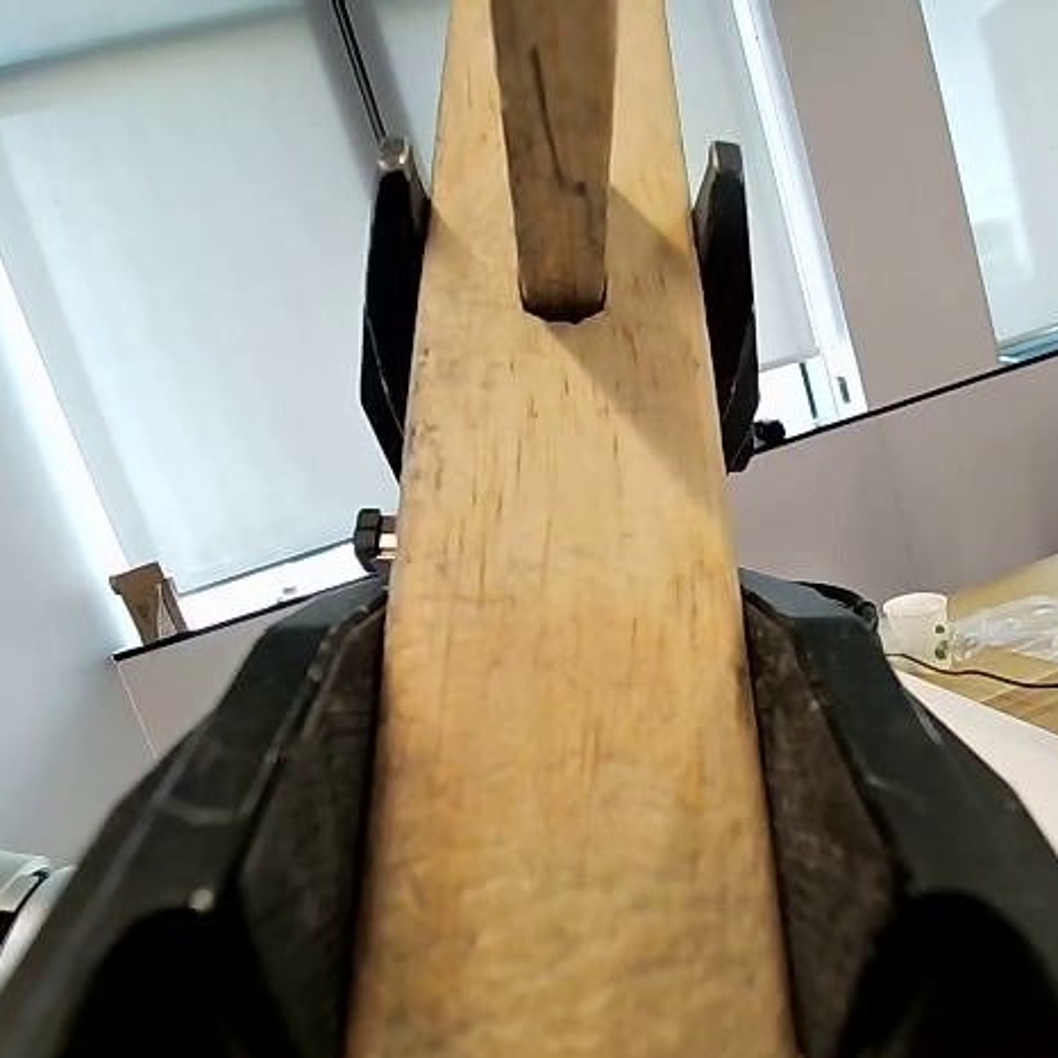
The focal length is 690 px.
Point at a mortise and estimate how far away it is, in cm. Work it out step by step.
Pixel: (561, 205)
Endpoints: (507, 162), (609, 162)
Apparent span = 609 - 507 = 102 px
Physical span ~ 1.1 cm
Depth = focal length * physical span / apparent span = 690 * 1.1 / 102 = 7.4 cm
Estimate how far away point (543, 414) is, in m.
0.087
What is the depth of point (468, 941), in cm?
6.5
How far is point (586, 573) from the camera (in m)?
0.079
